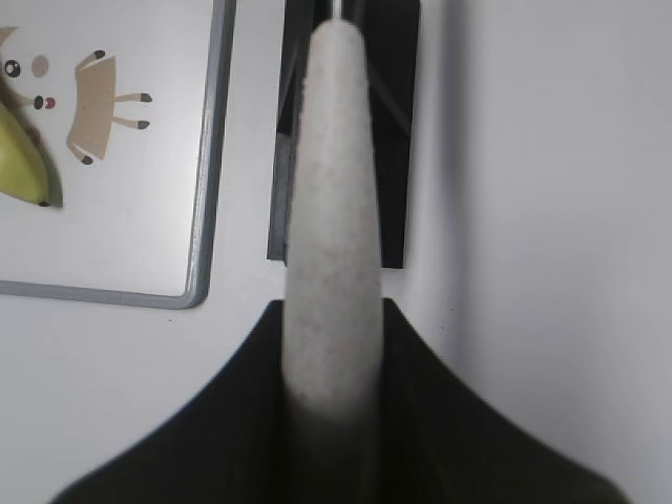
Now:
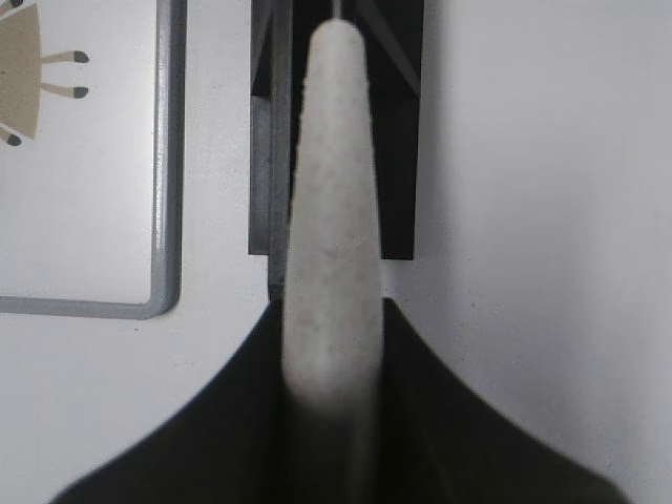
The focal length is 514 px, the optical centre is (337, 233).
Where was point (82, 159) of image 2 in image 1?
[139, 176]
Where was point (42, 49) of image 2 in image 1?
[116, 91]
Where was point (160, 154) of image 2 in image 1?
[201, 175]
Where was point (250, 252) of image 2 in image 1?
[268, 257]
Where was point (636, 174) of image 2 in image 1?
[588, 206]
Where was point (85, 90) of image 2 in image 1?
[147, 123]
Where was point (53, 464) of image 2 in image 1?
[88, 435]
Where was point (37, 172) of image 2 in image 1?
[102, 186]
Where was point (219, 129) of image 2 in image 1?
[250, 158]
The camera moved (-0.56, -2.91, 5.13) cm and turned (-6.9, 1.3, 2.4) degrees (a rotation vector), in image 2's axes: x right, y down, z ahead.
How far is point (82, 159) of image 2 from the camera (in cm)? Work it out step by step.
In image 1: (139, 176)
Lens distortion: small
Without the rotation = (139, 176) rotated by (6.9, -1.3, -2.4) degrees = (118, 120)
Parallax in y = 120 - 159 = -39 px
Pixels from centre = 120 - 233 = -113 px
Depth = (focal length * move down - pixels from centre * move ahead) / parallax = (514 * (-2.91) - (-113) * 5.13) / (-39) = (-1495.74 - (-579.69)) / (-39) = -916.05 / (-39) = 23.5 cm
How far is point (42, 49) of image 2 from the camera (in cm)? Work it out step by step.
In image 1: (116, 91)
Lens distortion: small
Without the rotation = (116, 91) rotated by (6.9, -1.3, -2.4) degrees = (85, 30)
Parallax in x = 85 - 42 = 43 px
Pixels from centre = 85 - 337 = -252 px
Depth = (focal length * move right - pixels from centre * move ahead) / parallax = (514 * (-0.56) - (-252) * 5.13) / 43 = (-287.84 - (-1292.76)) / 43 = 1004.92 / 43 = 23.4 cm
